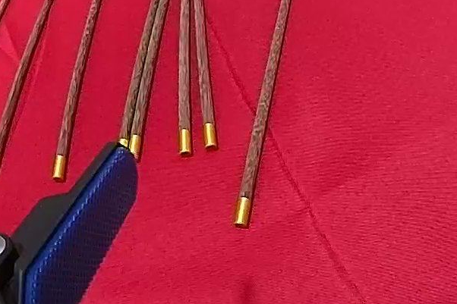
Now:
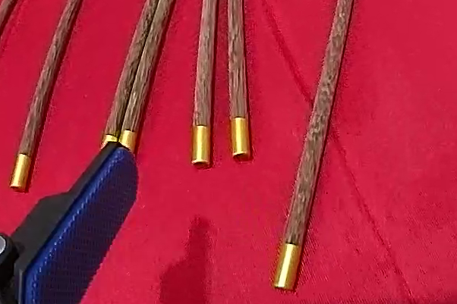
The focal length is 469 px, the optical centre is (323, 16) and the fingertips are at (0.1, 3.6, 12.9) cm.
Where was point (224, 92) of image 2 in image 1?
[197, 108]
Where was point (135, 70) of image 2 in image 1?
[136, 95]
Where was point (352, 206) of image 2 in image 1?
[282, 176]
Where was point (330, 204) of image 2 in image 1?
[268, 175]
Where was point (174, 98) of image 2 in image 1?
[164, 113]
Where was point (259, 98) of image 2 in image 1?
[221, 111]
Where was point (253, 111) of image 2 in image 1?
[218, 119]
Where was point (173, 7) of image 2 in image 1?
[158, 52]
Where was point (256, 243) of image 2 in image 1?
[223, 200]
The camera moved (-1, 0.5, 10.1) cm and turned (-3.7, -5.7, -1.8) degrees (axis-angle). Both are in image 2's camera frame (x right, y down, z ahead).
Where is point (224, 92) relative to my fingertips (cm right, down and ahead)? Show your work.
In image 1: (197, 108)
Lens distortion: too large to triangulate
Depth ≈ 19.0 cm
Right of the camera ≈ -4.1 cm
Down from the camera ≈ 3.2 cm
From the fingertips = (right, down, depth) - fingertips = (-4.1, 3.2, 19.0) - (0.1, 3.6, 12.9) = (-4.2, -0.4, 6.1) cm
Between the fingers? no
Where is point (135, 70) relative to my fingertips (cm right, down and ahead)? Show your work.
In image 1: (136, 95)
Lens distortion: too large to triangulate
Depth ≈ 19.5 cm
Right of the camera ≈ -8.4 cm
Down from the camera ≈ 2.4 cm
From the fingertips = (right, down, depth) - fingertips = (-8.4, 2.4, 19.5) - (0.1, 3.6, 12.9) = (-8.5, -1.2, 6.6) cm
Between the fingers? no
